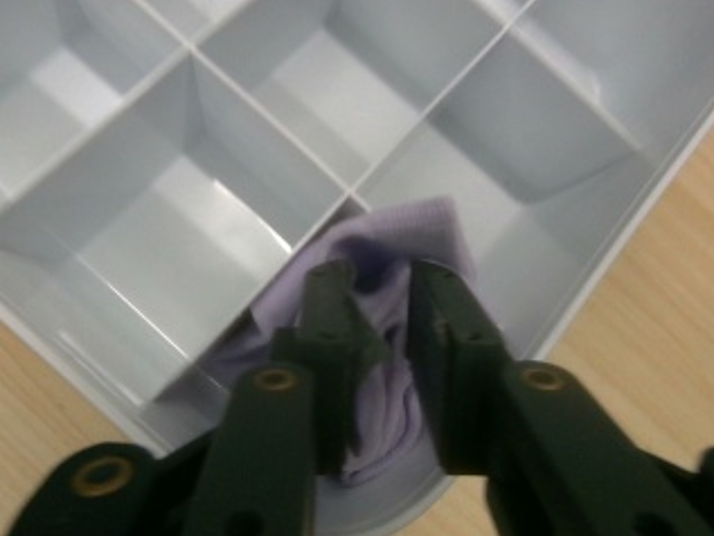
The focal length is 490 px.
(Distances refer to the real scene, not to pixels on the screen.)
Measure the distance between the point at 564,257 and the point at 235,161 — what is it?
11.9 cm

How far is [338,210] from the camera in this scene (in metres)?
0.142

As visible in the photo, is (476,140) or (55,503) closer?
(55,503)

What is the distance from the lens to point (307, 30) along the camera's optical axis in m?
0.193

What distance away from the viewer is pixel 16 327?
0.094m

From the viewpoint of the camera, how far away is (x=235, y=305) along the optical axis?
0.178 m

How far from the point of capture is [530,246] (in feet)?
0.632

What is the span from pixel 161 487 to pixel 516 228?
6.83 inches

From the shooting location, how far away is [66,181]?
0.132 m

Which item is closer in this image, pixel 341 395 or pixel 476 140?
pixel 341 395

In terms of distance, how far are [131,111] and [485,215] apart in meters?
0.136

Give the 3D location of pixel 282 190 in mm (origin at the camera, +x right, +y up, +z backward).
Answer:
(-27, 28, -174)

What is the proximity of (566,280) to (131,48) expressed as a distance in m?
0.161

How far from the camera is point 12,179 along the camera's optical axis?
169 millimetres

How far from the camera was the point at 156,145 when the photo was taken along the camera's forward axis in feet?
0.524

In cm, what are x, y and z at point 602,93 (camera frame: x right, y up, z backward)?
(10.9, 7.8, -22.2)

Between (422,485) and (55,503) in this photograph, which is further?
(422,485)

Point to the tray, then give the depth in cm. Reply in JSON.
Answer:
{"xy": [115, 201], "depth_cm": 16.4}

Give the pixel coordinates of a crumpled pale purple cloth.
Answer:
(420, 228)
